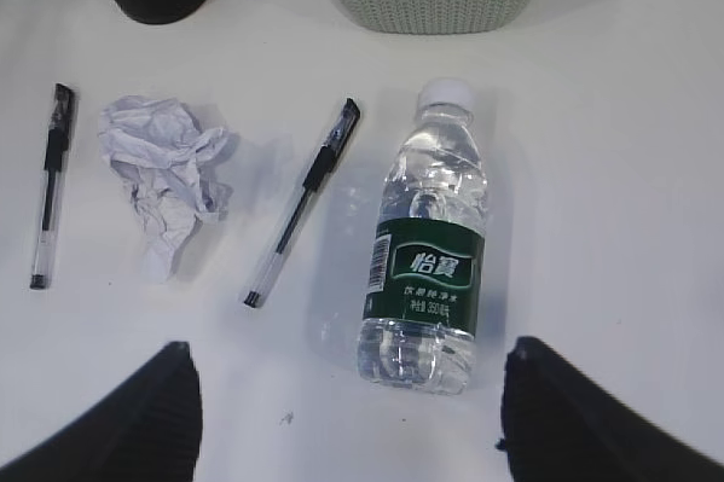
### How far past the fingertips, in the pointing direction, is the paper ball at (163, 176)? No need to be exact. Spell it out.
Twenty-four centimetres

### How far forward is the bottle at (429, 273), measured from the fingertips along where the gripper points? No need to be exact. Spell it out.
Sixteen centimetres

### Work out how far left or right the bottle at (429, 273) is from the claw. No need to be exact. Spell it out.
Four centimetres to the right

### left or right to line up w/ the paper ball at (163, 176)?
Left

